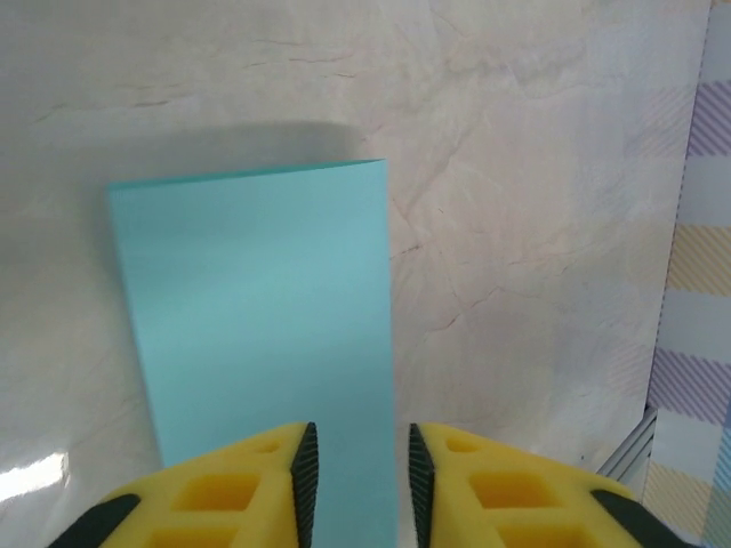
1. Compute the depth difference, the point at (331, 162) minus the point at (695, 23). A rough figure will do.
-29 cm
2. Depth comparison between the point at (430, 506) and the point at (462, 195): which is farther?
The point at (462, 195)
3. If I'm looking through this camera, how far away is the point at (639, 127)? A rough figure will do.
39 cm
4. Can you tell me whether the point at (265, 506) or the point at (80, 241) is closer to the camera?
The point at (265, 506)
